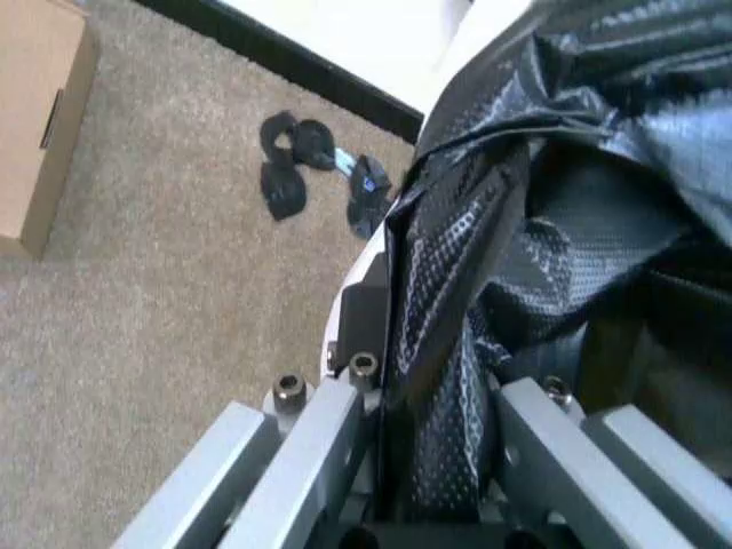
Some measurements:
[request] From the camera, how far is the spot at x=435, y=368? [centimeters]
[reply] It's roughly 8.1 cm from the lens.
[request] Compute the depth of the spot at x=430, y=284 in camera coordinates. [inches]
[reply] The spot at x=430, y=284 sits about 3.4 in away.
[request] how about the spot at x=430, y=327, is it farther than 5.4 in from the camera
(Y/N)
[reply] N.
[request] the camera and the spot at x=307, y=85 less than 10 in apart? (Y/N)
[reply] N.
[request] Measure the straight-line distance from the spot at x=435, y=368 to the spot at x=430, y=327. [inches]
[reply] roughly 0.3 in
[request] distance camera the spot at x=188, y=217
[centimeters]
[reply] The camera is 44.5 cm from the spot at x=188, y=217.
